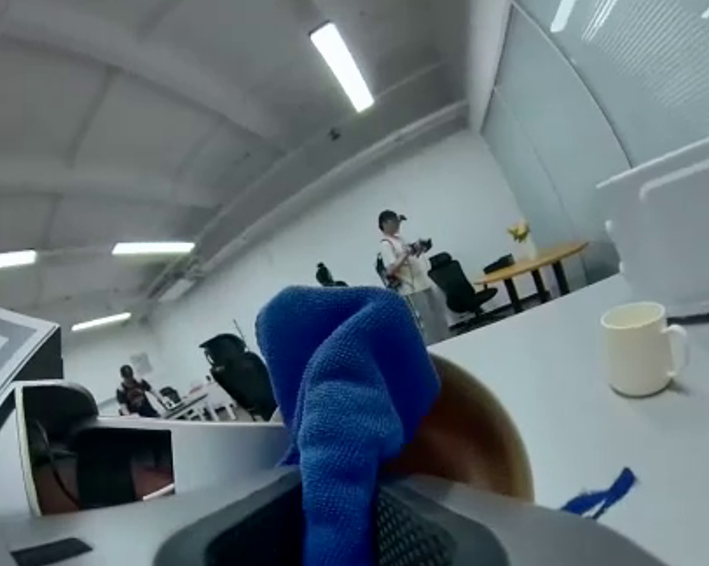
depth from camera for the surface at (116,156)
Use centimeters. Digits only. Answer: 233.2
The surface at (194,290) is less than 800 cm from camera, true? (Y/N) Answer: Y
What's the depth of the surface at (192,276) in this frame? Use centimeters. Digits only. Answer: 468.9
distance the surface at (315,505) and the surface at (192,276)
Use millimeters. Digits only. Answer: 5580
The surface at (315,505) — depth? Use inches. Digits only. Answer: 2.6
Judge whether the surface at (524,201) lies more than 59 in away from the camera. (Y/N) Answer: Y
